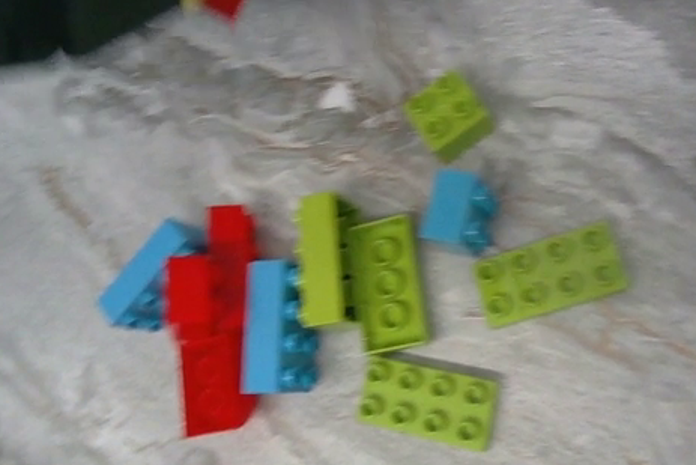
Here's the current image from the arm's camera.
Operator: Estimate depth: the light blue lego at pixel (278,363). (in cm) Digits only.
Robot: 27.4
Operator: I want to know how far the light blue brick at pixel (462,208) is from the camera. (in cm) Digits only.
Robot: 25.6
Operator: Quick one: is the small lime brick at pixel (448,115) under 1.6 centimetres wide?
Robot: No
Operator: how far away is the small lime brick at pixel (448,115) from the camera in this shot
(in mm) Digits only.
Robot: 281
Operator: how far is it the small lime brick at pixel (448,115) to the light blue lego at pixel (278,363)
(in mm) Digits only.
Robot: 142
